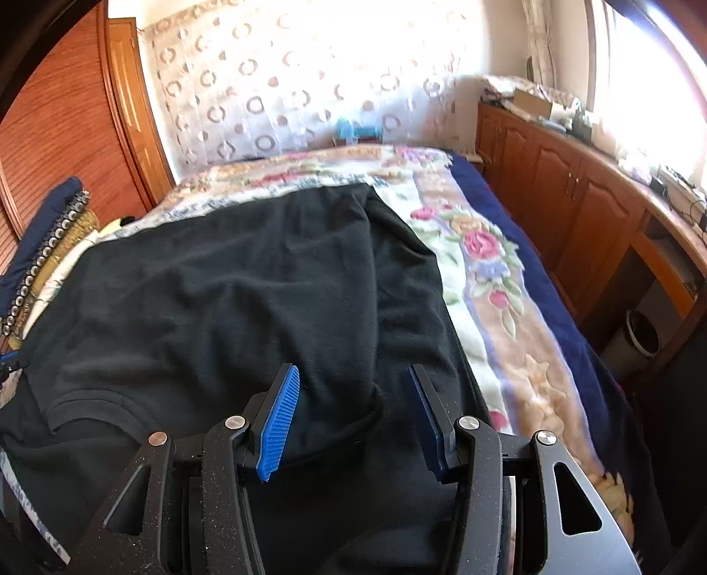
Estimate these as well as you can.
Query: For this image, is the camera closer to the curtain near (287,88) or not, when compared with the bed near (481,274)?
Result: no
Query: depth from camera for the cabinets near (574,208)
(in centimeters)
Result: About 79 cm from the camera.
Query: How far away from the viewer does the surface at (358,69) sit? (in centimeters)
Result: Approximately 130 cm.
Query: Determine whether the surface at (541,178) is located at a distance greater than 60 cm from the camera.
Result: yes
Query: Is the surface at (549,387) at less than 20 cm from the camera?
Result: no
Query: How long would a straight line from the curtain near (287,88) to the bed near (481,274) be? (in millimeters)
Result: Straight line: 1725 mm.
